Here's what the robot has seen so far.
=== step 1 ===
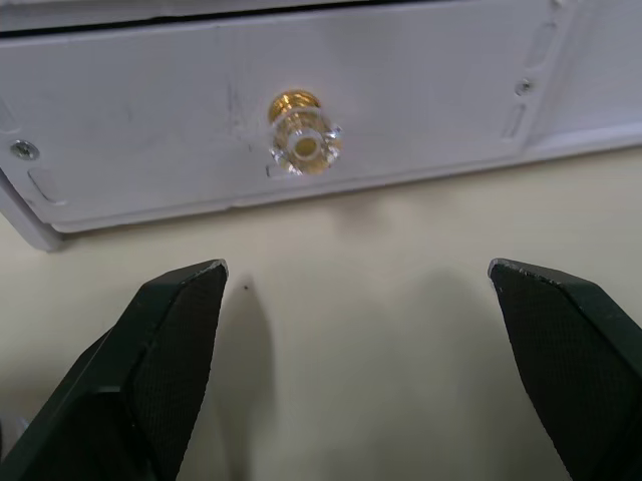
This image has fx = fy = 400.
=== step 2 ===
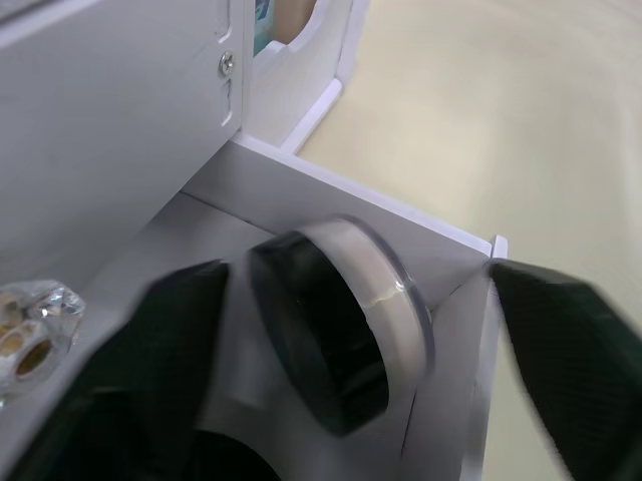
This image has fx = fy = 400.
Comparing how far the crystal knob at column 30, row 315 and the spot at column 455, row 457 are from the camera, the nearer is the crystal knob at column 30, row 315.
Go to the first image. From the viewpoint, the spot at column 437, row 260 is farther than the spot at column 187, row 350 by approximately 4.1 centimetres.
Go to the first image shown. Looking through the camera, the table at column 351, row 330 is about 10.1 centimetres away.
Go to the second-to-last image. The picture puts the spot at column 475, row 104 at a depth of 11.2 centimetres.
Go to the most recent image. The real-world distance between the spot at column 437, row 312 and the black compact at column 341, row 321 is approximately 5.7 centimetres.
